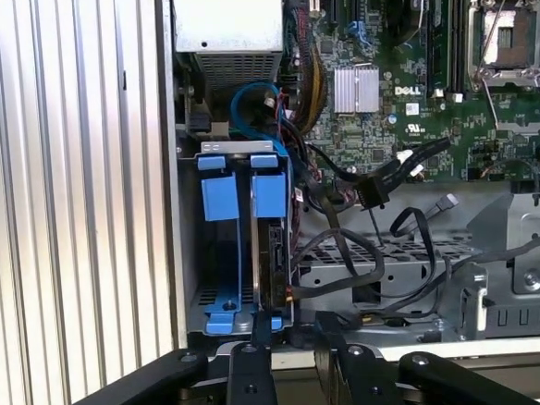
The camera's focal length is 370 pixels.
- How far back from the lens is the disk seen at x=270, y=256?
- 0.236 m
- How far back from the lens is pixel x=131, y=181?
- 0.375 m
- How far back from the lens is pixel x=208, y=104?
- 0.277 m
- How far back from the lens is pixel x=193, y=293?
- 0.290 m
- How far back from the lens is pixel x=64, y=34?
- 0.358 m
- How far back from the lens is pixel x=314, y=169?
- 0.364 m
